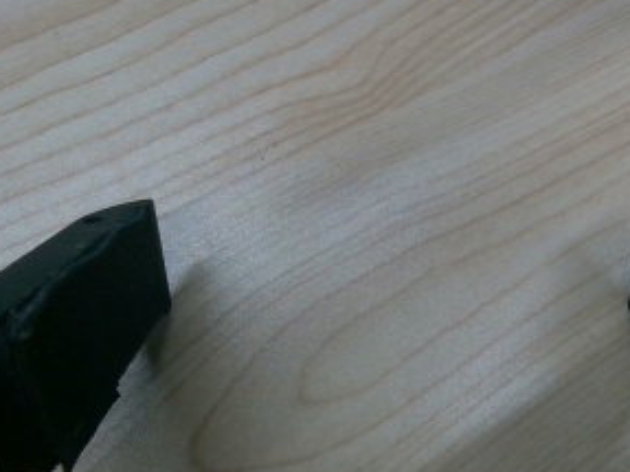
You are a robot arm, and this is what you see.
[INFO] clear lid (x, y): not in this picture
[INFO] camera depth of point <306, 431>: 97 mm
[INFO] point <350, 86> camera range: 119 mm
